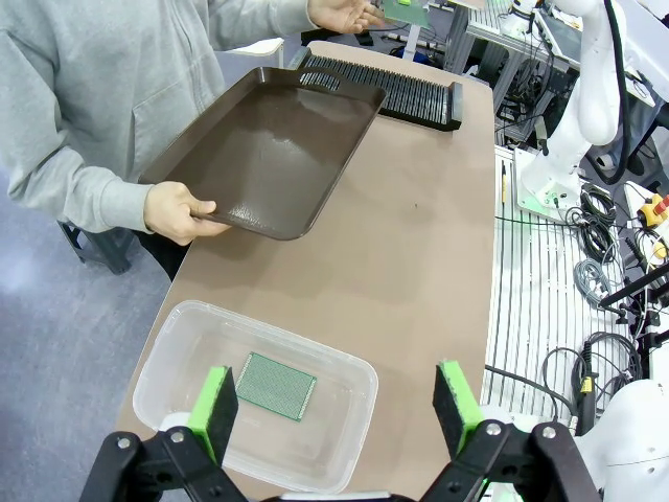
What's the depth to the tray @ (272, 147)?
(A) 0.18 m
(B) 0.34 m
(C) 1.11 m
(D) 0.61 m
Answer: (D) 0.61 m
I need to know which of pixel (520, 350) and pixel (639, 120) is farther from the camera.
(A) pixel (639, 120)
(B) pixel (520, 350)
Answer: (A) pixel (639, 120)
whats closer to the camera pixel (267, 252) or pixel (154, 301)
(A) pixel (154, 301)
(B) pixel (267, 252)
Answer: (B) pixel (267, 252)
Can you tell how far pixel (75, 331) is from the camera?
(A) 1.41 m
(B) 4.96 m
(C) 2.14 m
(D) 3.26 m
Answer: (A) 1.41 m
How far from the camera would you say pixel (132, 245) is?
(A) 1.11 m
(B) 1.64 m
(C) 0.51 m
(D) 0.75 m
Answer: (B) 1.64 m
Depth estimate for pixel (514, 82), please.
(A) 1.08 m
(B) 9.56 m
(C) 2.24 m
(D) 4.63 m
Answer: (C) 2.24 m
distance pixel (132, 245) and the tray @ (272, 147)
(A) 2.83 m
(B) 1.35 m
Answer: (B) 1.35 m
